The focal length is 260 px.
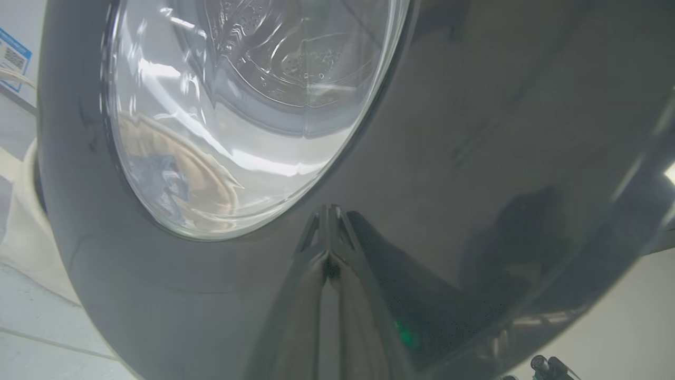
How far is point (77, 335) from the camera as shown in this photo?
0.39 metres

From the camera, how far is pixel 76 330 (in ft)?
1.29
